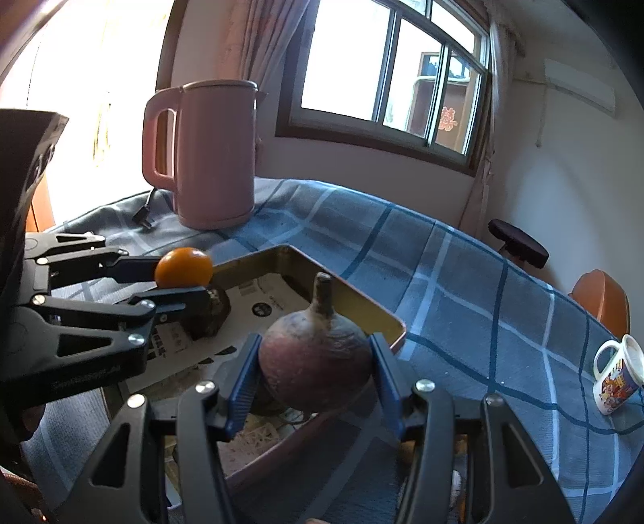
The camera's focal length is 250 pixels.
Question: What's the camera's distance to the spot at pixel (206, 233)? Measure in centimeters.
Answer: approx. 33.2 cm

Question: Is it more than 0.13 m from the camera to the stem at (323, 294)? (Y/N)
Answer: N

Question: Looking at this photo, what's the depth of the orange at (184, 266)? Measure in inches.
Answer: approx. 5.4 in

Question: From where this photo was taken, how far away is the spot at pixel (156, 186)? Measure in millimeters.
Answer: approx. 318 mm

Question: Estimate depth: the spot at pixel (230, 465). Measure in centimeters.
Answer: approx. 11.0 cm

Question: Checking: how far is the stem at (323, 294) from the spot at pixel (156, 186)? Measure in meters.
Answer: approx. 0.369 m

